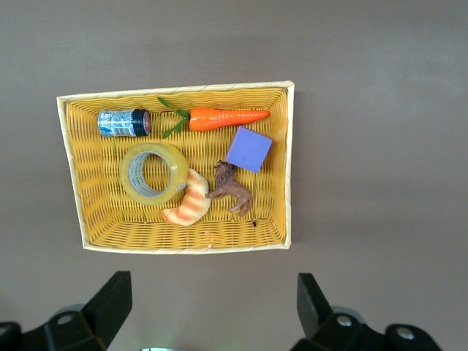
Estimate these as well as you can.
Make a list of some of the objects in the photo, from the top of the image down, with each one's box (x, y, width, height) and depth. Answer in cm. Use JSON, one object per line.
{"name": "yellow wicker basket", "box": [57, 81, 237, 173], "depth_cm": 56.9}
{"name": "orange toy carrot", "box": [158, 97, 111, 41], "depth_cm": 48.9}
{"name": "purple block", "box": [227, 127, 46, 46], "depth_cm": 47.6}
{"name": "yellow tape roll", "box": [120, 143, 69, 62], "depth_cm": 50.6}
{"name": "brown animal figurine", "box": [205, 160, 52, 67], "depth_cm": 51.9}
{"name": "toy croissant", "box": [162, 169, 49, 57], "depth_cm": 53.1}

